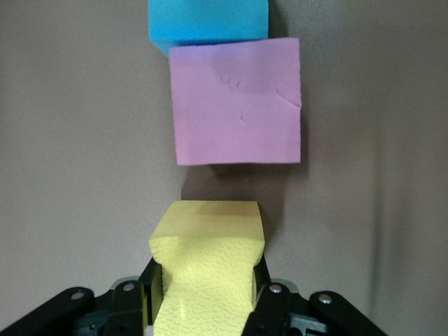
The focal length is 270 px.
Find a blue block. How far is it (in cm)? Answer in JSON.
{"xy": [208, 20], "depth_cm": 13.0}
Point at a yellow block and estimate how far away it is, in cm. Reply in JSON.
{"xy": [208, 263], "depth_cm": 13.6}
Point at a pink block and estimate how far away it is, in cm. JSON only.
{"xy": [238, 102], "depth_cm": 13.4}
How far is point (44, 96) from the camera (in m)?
0.199
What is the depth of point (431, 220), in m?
0.192
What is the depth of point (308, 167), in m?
0.193
